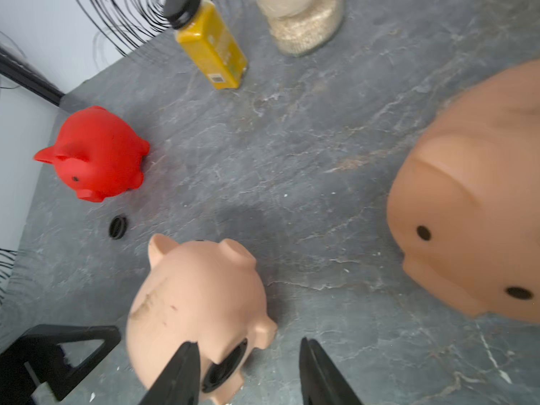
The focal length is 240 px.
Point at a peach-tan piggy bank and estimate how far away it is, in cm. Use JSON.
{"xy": [500, 208], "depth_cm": 8.9}
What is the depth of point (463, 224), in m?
0.099
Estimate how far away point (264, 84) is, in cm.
30.0
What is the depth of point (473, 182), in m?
0.091
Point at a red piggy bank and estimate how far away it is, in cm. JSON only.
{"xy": [96, 153], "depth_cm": 30.5}
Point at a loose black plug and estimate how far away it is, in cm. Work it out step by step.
Pixel: (117, 225)
Endpoints: (115, 239), (121, 214)
Apparent span = √((121 − 115)² + (239 − 214)²) = 26 px
True span ≈ 3.7 cm
Distance from the camera = focal length × true span ÷ apparent span = 240 × 3.7 ÷ 26 = 34.2 cm
